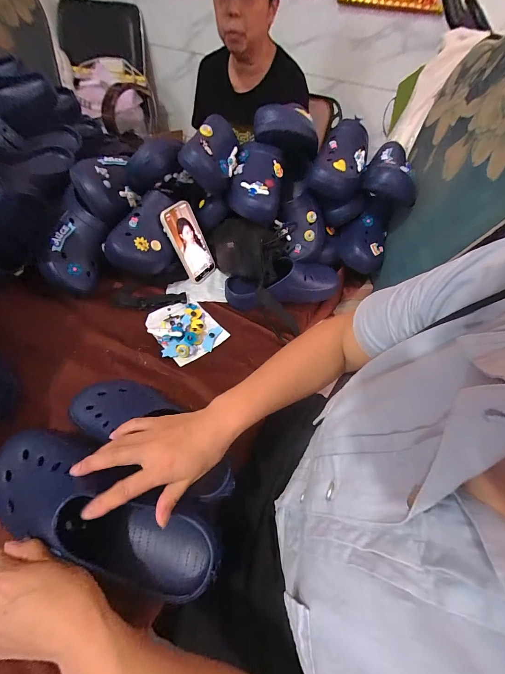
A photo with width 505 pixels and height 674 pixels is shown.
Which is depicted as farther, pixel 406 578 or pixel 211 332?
pixel 211 332

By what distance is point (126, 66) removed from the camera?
1.581 meters

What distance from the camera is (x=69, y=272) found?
55.9cm

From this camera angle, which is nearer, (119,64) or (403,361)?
(403,361)

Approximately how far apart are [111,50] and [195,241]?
1676 mm

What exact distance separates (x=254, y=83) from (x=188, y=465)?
1.134 metres

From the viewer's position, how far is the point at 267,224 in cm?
62.9

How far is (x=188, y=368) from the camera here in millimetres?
522

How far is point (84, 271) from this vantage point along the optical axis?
571mm

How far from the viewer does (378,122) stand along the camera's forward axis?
1.398 m

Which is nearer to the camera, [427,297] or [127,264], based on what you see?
[427,297]

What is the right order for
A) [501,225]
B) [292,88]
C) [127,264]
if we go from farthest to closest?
[292,88]
[127,264]
[501,225]

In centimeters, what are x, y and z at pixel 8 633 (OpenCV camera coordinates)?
(-20.8, 25.2, 24.1)

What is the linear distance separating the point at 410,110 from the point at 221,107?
664 mm

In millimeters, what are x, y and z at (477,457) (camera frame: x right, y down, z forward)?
(111, 60, 140)

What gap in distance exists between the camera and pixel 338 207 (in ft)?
2.160

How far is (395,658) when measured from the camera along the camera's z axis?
0.146 meters

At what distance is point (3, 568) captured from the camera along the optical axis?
0.261m

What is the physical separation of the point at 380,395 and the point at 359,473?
0.065m

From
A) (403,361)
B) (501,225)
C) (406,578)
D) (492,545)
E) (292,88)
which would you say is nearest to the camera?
(492,545)

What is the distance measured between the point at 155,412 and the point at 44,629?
20.9cm

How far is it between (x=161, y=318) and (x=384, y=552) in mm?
525

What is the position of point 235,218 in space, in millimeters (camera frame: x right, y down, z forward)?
(-37, -257, 616)
